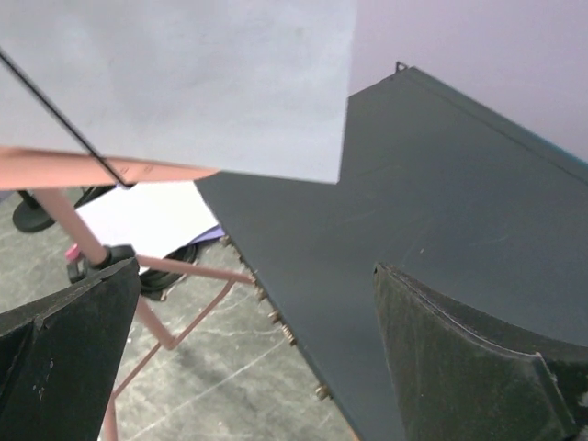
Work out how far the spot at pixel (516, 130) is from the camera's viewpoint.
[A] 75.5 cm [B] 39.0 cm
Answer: [B]
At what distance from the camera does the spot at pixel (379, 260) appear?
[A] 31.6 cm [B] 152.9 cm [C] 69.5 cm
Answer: [A]
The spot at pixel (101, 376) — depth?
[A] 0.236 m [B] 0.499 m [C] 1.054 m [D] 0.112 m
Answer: [D]
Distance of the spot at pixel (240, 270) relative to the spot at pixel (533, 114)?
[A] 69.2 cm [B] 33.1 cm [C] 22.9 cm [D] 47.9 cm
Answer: [D]
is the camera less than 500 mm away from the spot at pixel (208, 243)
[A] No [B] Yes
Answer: [A]
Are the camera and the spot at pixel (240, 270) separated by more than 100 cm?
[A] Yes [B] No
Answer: [B]
